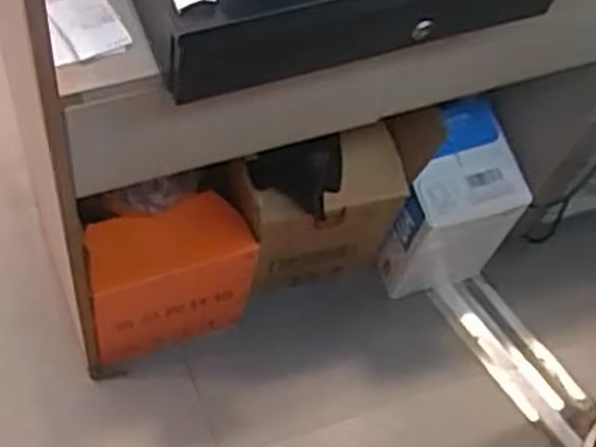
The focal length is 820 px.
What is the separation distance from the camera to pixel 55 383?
1.31 metres

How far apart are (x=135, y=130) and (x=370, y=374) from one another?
0.76 meters

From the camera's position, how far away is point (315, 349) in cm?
141.7

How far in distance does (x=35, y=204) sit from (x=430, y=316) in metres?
0.75

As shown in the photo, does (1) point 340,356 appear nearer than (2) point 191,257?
No

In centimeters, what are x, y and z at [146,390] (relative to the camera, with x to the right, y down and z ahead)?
(-25.3, 27.8, 132.7)

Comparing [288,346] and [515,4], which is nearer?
[515,4]

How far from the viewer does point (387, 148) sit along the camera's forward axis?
49.37 inches

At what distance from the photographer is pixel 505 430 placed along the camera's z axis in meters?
1.39

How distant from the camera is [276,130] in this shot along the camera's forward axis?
892 millimetres

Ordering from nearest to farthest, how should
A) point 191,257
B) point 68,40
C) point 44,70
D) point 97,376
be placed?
point 44,70 < point 68,40 < point 191,257 < point 97,376

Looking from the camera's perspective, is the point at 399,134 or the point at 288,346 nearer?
the point at 399,134

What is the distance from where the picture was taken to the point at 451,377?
1.43 metres

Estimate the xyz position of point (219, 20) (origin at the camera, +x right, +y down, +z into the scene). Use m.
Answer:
(-0.065, -0.161, 0.672)

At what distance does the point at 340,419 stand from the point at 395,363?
0.469 ft

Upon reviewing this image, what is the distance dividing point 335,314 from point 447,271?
0.680 feet

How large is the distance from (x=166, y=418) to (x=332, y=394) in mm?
285

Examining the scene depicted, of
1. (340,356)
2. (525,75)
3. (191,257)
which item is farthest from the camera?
(340,356)

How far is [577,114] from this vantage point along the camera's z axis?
1246 millimetres

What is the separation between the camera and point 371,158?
4.099ft

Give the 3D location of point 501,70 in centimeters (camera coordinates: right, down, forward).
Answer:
(21.9, -16.5, 96.6)

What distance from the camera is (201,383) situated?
1.35 meters

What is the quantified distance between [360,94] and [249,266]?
0.39m
